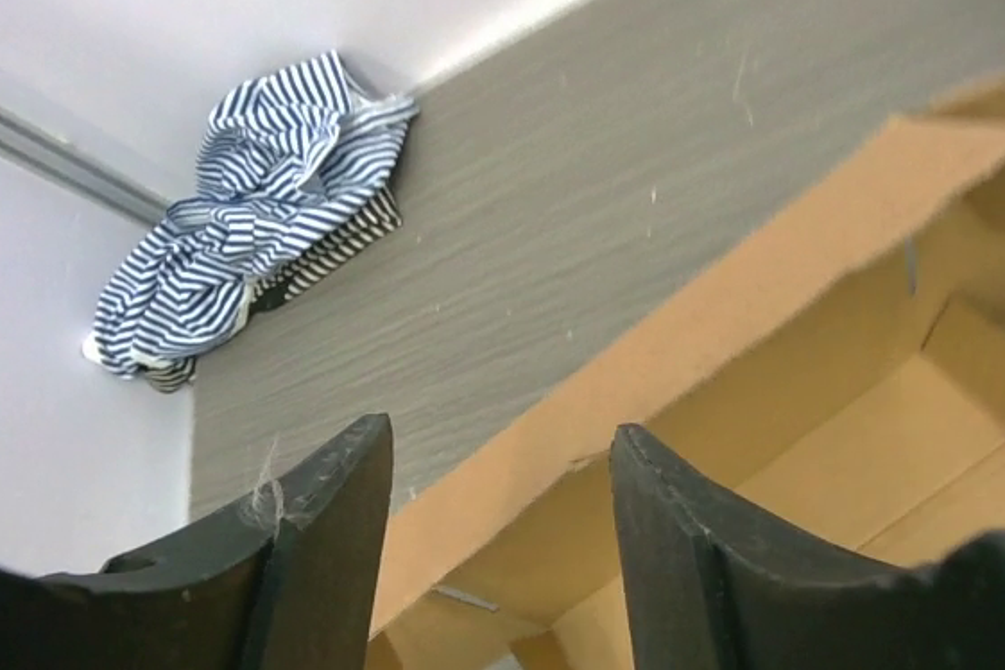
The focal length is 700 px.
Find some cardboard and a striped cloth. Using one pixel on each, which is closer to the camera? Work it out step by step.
Cardboard: at (844, 371), depth ≈ 33.8 cm
Striped cloth: at (298, 156), depth ≈ 58.8 cm
Comparison: 33.8 < 58.8
Closer: cardboard
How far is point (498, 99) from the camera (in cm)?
59.6
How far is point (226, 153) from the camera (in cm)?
63.7
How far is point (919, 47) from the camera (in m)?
0.428
